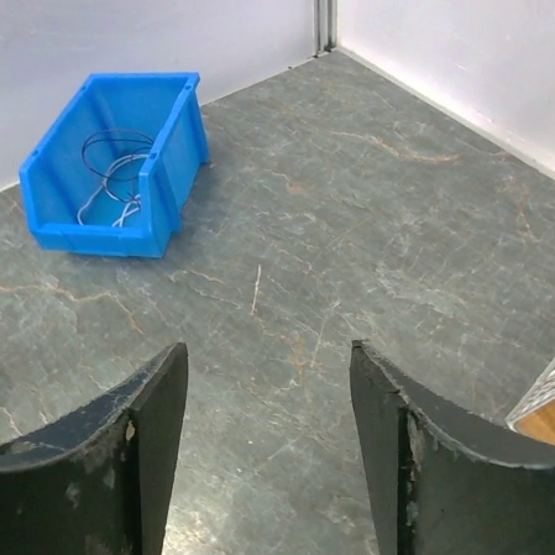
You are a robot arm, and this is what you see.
Would a ruler show the item at (84, 231) as wider than 10 cm?
Yes
camera to the item at (84, 231) distance pls
53.0 cm
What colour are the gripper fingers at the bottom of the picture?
The gripper fingers are black.
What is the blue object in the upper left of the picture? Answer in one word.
Bin
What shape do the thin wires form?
The thin wires are curved into loose loops.
